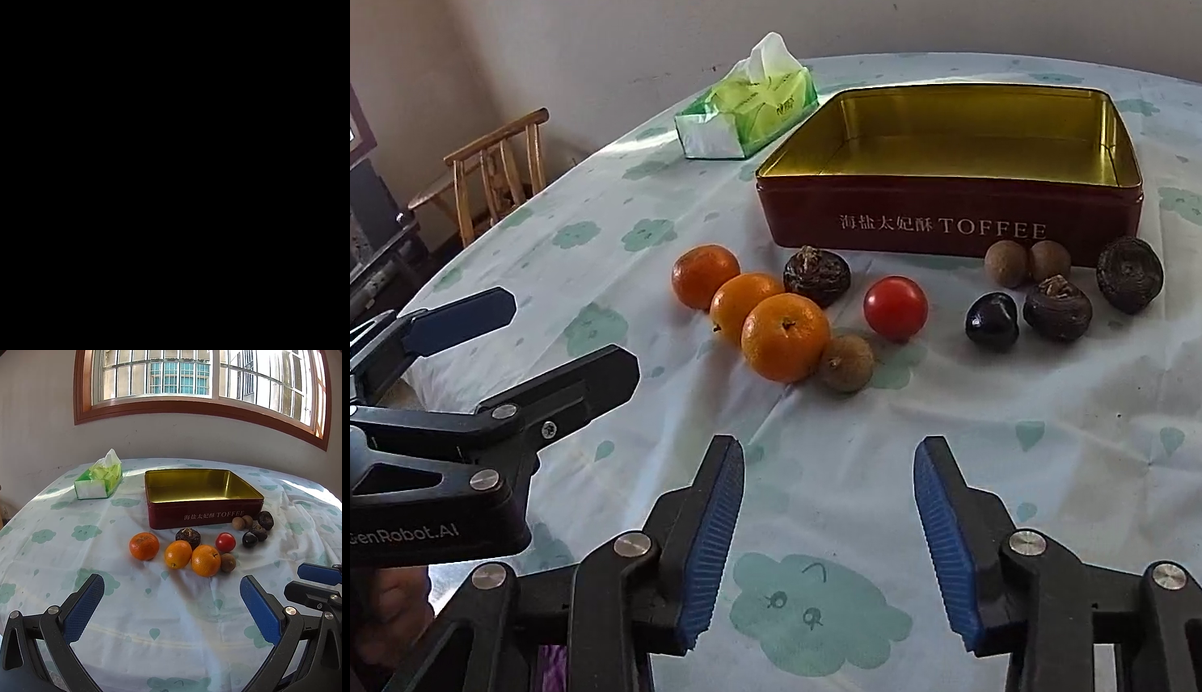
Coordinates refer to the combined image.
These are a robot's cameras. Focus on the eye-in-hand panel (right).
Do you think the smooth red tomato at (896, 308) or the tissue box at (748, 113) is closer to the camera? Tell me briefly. Going with the smooth red tomato.
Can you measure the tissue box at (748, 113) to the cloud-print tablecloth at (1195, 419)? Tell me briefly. Roughly 43.6 cm.
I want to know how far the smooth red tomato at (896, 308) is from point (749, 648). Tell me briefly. I'd say 16.0 cm.
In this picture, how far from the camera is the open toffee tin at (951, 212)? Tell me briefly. Its depth is about 25.5 cm.
